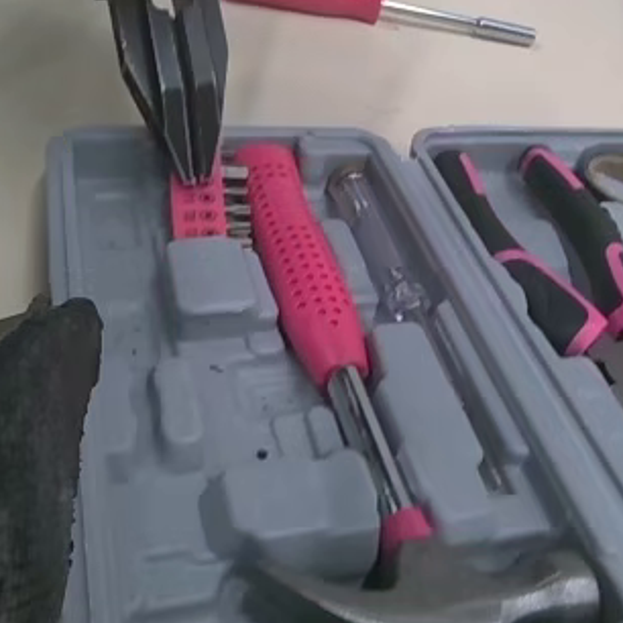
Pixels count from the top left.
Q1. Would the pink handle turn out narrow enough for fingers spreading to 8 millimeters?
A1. no

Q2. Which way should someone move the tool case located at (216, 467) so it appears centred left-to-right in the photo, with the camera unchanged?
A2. right

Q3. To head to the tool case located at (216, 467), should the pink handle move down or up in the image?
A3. down

